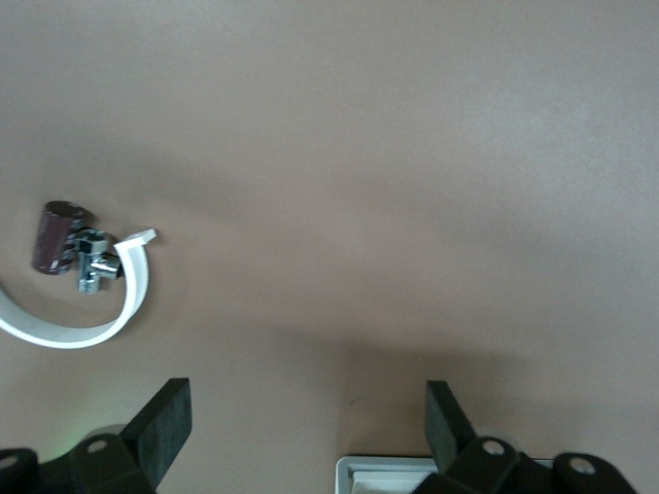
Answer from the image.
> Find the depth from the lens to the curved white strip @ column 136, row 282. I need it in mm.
358 mm
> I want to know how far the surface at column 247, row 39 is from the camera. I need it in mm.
304 mm
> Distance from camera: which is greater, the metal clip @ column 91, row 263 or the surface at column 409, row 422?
the surface at column 409, row 422
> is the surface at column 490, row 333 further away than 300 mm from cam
yep
